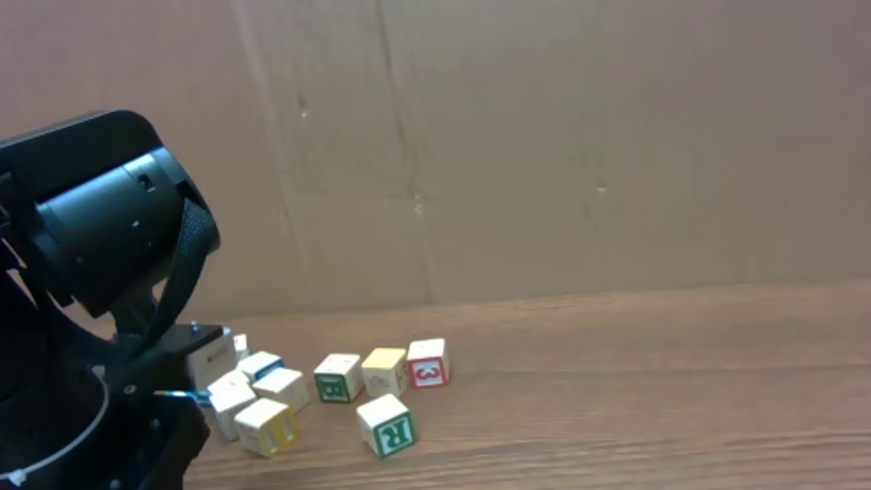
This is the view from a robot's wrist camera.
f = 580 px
A gripper closing on the green-edged cube needs an opening of about 3 centimeters.
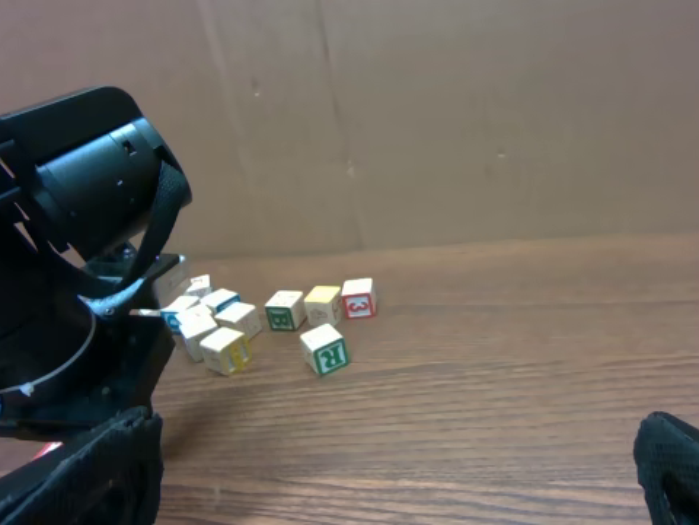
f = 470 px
A gripper closing on the green-marked cube needs an opening of about 4 centimeters.
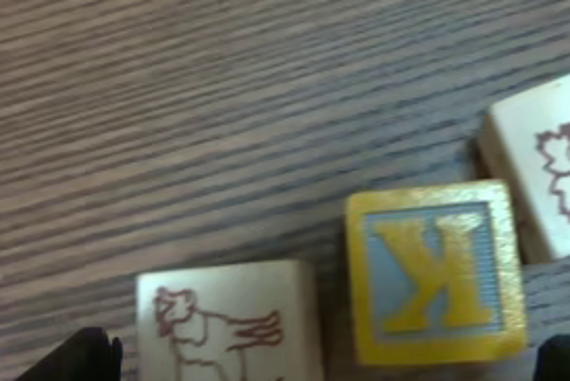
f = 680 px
A gripper closing on the yellow cube needs an opening of about 3 centimeters.
